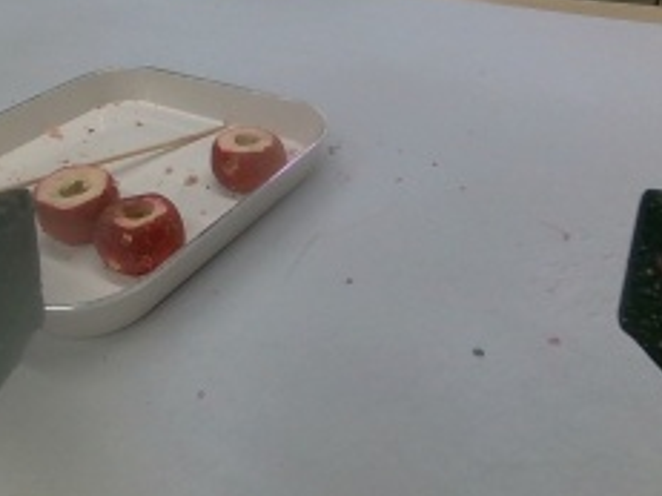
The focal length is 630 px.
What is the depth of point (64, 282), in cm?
20.9
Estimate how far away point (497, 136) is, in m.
0.272
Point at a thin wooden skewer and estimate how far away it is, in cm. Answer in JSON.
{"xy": [181, 141], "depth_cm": 28.4}
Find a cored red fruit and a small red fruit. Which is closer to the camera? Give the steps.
Cored red fruit: pixel (247, 159), depth ≈ 23.5 cm
Small red fruit: pixel (138, 227), depth ≈ 20.1 cm
Comparison: 20.1 < 23.5
Closer: small red fruit
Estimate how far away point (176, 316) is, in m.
0.195
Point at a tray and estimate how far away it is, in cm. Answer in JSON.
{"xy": [118, 110], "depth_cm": 32.4}
